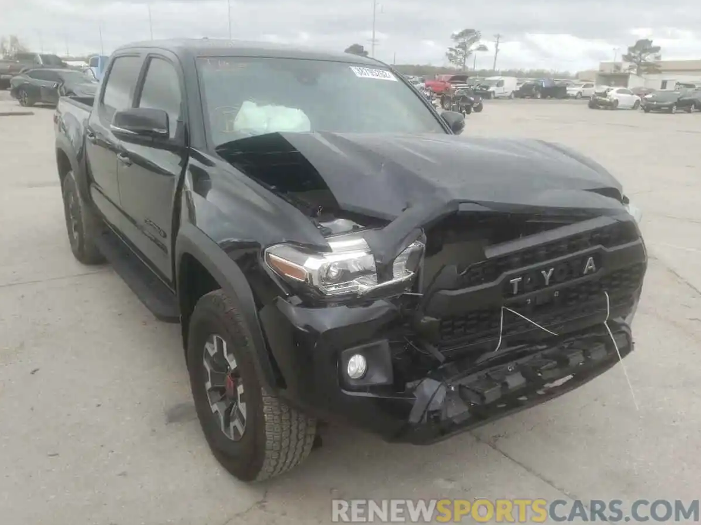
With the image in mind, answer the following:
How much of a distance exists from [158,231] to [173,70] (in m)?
0.89

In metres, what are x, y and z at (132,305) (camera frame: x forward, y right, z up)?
(4.52, -1.61, -0.31)

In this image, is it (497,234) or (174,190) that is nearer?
(497,234)

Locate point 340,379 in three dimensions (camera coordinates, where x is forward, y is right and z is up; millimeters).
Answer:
(2084, -34, -397)

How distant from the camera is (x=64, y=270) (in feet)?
17.2

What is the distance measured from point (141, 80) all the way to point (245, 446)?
2.44m

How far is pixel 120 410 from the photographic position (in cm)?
319

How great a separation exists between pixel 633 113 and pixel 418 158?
36985mm

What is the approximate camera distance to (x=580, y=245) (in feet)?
7.95

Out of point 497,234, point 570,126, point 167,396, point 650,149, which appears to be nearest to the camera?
point 497,234

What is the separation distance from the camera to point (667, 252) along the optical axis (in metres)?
6.07

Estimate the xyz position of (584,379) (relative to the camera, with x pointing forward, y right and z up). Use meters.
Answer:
(2.59, 0.98, -0.49)

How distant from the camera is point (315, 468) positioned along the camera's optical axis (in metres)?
2.79

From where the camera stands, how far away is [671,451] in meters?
2.95

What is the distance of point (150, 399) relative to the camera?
330 centimetres

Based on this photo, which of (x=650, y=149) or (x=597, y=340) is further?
(x=650, y=149)

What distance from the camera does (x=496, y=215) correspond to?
2.26 metres

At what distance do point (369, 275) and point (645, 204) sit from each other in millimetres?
7488

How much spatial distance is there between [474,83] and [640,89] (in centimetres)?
1950

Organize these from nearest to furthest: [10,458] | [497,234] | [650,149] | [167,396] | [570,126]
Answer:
[497,234] < [10,458] < [167,396] < [650,149] < [570,126]

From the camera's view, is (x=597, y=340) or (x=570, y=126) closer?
(x=597, y=340)

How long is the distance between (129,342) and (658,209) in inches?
274

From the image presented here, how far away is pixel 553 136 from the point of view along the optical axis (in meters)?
18.0
